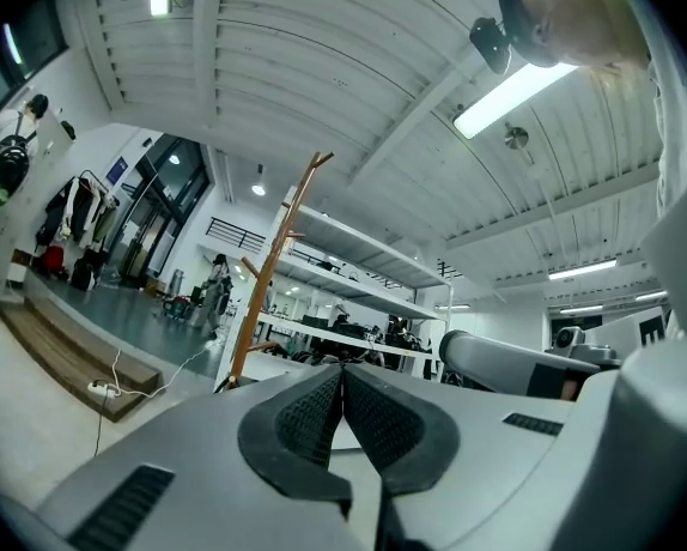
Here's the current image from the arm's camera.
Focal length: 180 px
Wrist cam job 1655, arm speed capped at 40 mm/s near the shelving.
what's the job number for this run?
Job 1655
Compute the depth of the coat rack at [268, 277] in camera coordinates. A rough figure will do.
about 0.5 metres
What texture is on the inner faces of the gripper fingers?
A raised, bumpy grid texture
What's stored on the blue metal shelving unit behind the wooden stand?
The shelving is white, not blue.
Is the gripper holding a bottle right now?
No, there's no bottle in the gripper.
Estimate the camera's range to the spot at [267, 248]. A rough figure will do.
about 1.1 metres
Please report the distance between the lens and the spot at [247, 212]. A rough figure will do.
about 6.3 metres
